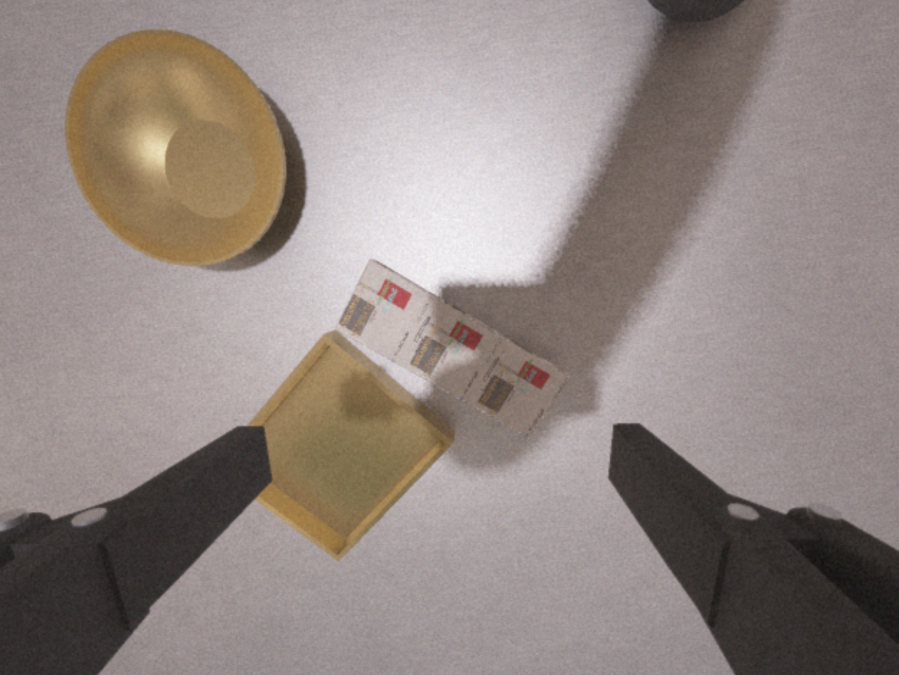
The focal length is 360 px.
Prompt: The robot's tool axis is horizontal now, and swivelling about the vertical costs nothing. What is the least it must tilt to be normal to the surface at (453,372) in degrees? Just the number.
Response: 90

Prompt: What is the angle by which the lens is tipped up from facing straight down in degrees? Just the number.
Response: 8

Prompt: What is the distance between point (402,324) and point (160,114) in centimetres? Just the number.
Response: 20

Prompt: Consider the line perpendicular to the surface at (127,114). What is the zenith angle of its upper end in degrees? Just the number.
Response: 37

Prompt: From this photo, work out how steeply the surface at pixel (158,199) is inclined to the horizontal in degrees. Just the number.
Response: 30

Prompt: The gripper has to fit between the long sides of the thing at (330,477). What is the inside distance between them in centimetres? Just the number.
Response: 11

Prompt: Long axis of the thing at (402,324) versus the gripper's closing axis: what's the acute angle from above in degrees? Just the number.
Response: 31

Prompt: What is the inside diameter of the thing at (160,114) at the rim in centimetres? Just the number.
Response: 12

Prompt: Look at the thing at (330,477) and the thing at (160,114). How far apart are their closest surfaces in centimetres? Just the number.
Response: 7

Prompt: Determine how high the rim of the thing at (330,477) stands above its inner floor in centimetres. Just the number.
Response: 2

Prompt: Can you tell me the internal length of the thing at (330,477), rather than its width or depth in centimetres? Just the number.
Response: 13

